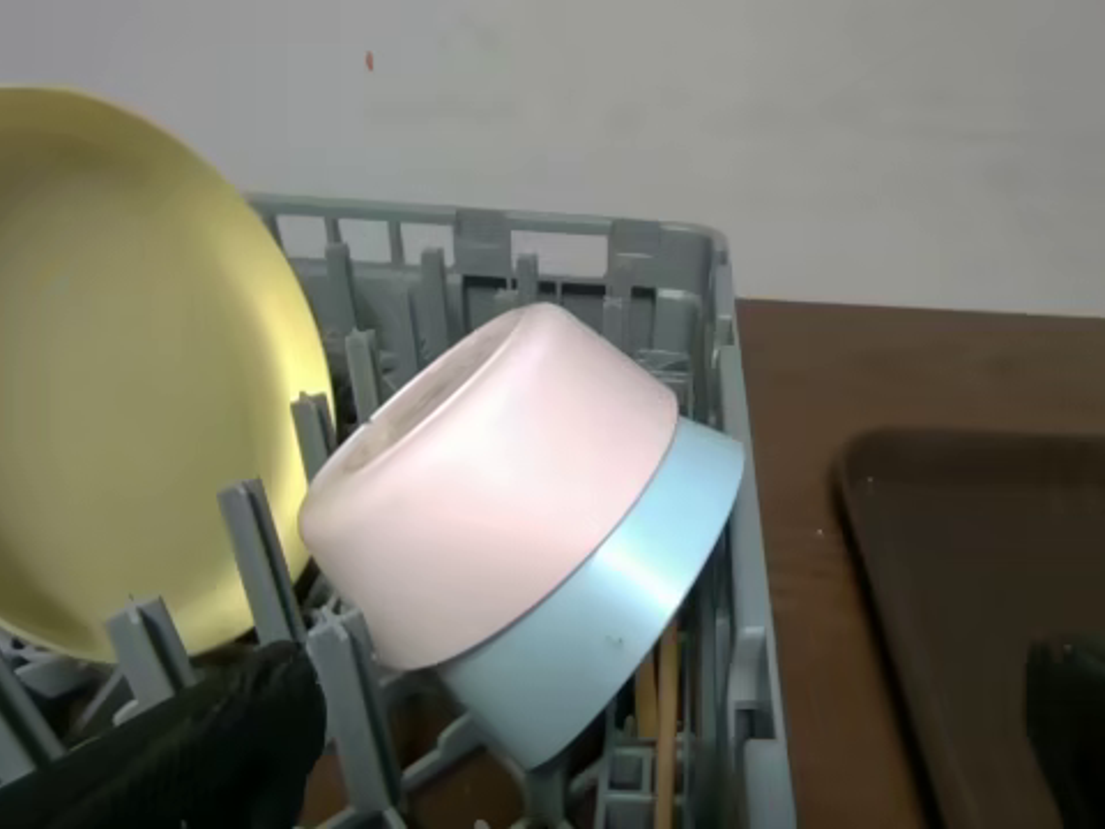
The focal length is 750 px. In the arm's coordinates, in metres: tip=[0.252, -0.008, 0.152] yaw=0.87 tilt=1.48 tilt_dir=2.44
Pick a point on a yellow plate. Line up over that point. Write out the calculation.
Yellow plate: at (123, 358)
Where the gripper would land: below the picture
Offset right in the picture: about -0.188 m
Offset up in the picture: about 0.170 m
Picture right, in the arm's axes = (cos(yaw), sin(yaw)) = (cos(0.87), sin(0.87)) = (0.645, 0.764)
Picture up, in the arm's axes = (-sin(yaw), cos(yaw)) = (-0.764, 0.645)
Move = offset right * picture right + offset up * picture up = -0.188 * (0.645, 0.764) + 0.170 * (-0.764, 0.645) = (-0.251, -0.034) m
Goal = tip + move = (0.252, -0.008) + (-0.251, -0.034) = (0.001, -0.042) m
Length of the move = sqrt((-0.251)^2 + (-0.034)^2) = 0.253 m
Lined up before moving (within 0.02 m)? 0.253 >= 0.02, so no
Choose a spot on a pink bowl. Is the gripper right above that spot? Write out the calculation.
Pink bowl: at (477, 491)
Where the gripper would land: below the picture
Offset right in the picture: about -0.041 m
Offset up in the picture: about 0.080 m
Picture right, in the arm's axes = (cos(yaw), sin(yaw)) = (cos(0.87), sin(0.87)) = (0.645, 0.764)
Picture up, in the arm's axes = (-sin(yaw), cos(yaw)) = (-0.764, 0.645)
Move = offset right * picture right + offset up * picture up = -0.041 * (0.645, 0.764) + 0.080 * (-0.764, 0.645) = (-0.088, 0.020) m
Goal = tip + move = (0.252, -0.008) + (-0.088, 0.020) = (0.164, 0.012) m
Length of the move = sqrt((-0.088)^2 + 0.020^2) = 0.090 m
Lined up (within 0.02 m)? 0.090 >= 0.02, so no
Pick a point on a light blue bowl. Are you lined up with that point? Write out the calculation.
Light blue bowl: at (537, 680)
Where the gripper would land: below the picture
Offset right in the picture: about -0.025 m
Offset up in the picture: about 0.060 m
Picture right, in the arm's axes = (cos(yaw), sin(yaw)) = (cos(0.87), sin(0.87)) = (0.645, 0.764)
Picture up, in the arm's axes = (-sin(yaw), cos(yaw)) = (-0.764, 0.645)
Move = offset right * picture right + offset up * picture up = -0.025 * (0.645, 0.764) + 0.060 * (-0.764, 0.645) = (-0.062, 0.020) m
Goal = tip + move = (0.252, -0.008) + (-0.062, 0.020) = (0.190, 0.012) m
Length of the move = sqrt((-0.062)^2 + 0.020^2) = 0.065 m
Lined up (within 0.02 m)? 0.065 >= 0.02, so no
